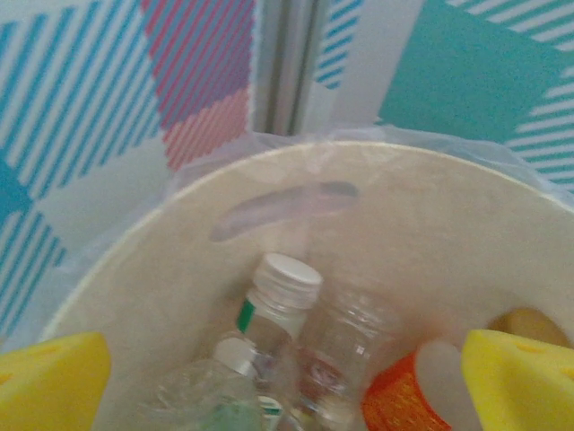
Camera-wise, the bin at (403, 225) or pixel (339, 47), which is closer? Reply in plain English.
When the bin at (403, 225) and pixel (339, 47) are compared by distance to the camera, the closer is the bin at (403, 225).

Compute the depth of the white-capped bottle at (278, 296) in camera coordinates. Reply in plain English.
The depth of the white-capped bottle at (278, 296) is 8.3 inches.

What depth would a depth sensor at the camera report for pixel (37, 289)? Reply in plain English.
From the viewpoint of this photo, pixel (37, 289) is 8.9 inches away.

